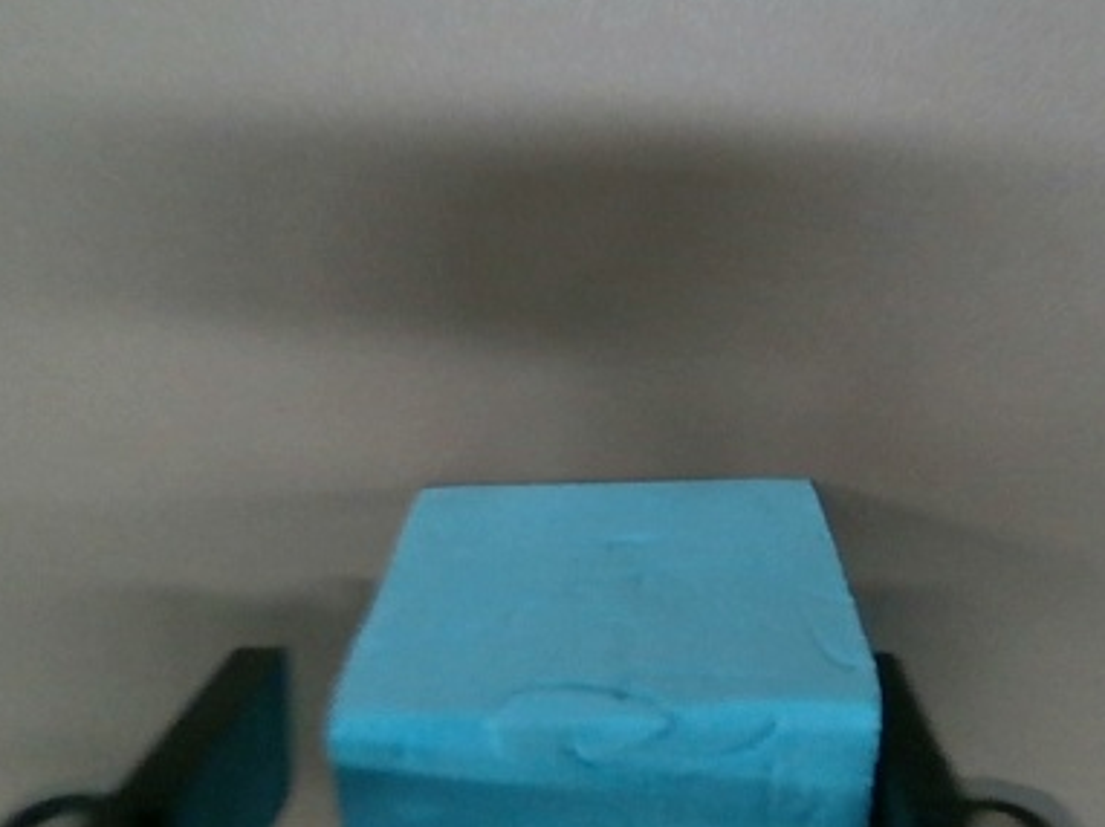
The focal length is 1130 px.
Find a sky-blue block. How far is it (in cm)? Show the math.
Pixel: (606, 721)
Edges: (331, 715), (877, 715)
Size in the image = 877 − 331 = 546 px
Real size ≈ 6.0 cm
Distance = focal length × real size / size in the image = 1130 × 6.0 / 546 = 12.4 cm
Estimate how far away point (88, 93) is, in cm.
16.1
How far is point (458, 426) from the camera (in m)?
0.173
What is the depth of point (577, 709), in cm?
12.3
